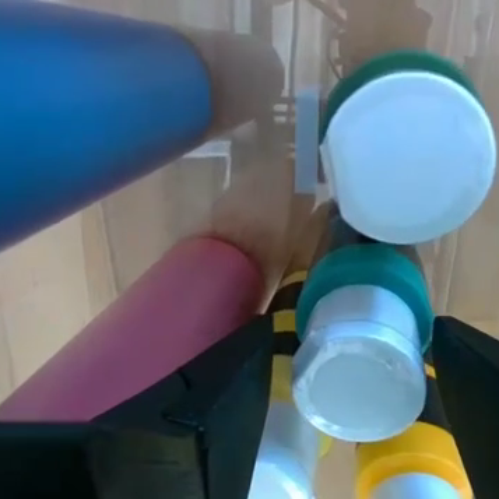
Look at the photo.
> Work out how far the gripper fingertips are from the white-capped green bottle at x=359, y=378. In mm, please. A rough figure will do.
25 mm
